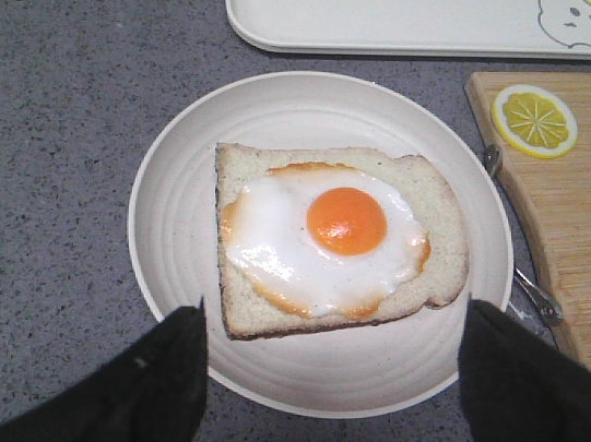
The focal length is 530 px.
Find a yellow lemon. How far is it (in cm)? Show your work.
Position in the image: (533, 119)
Edges: (493, 100), (575, 141)
Size in the image = √((575 − 493)² + (141 − 100)²) = 92 px
Real size ≈ 5.9 cm
Depth = focal length × real size ÷ size in the image = 530 × 5.9 ÷ 92 = 34.0 cm
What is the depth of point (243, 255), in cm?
25.9
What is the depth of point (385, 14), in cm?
40.7
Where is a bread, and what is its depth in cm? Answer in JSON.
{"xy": [249, 318], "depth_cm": 25.2}
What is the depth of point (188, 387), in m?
0.10
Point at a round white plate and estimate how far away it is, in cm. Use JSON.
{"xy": [358, 372], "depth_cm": 26.0}
